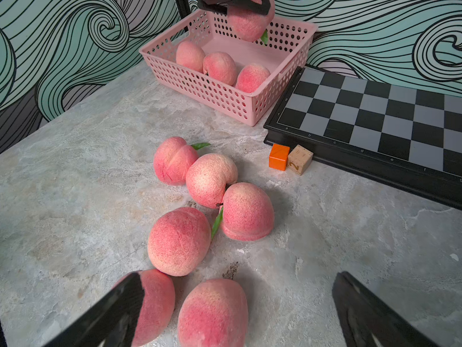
From this photo, how wide is the wooden cube at (299, 159)?
0.034 m wide.
How far into the scene is the wooden cube at (299, 159), counting from the camera?
Depth: 0.312 m.
